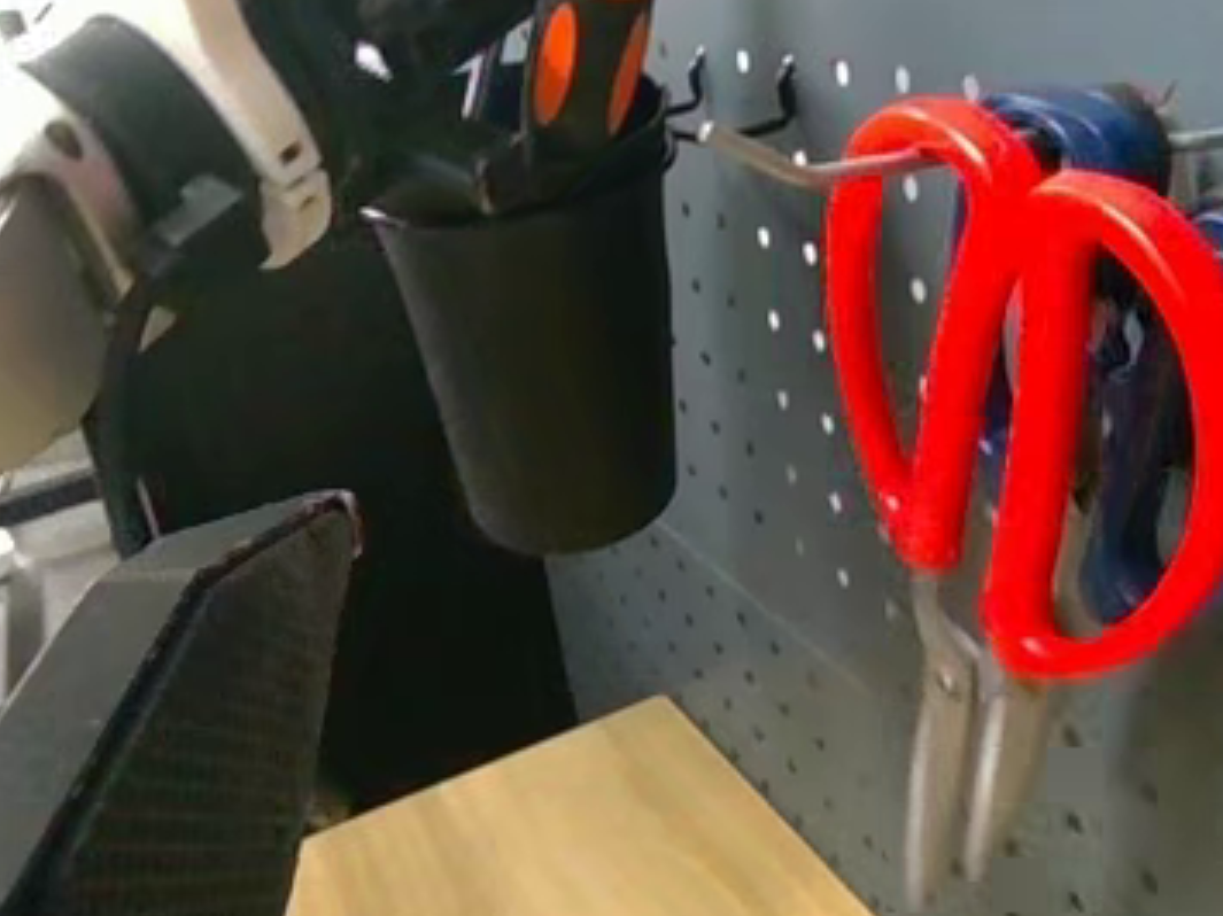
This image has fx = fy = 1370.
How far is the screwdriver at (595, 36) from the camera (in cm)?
26.9
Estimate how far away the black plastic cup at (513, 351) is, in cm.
33.3
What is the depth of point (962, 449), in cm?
24.0
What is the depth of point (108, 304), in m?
0.245
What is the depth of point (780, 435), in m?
0.419
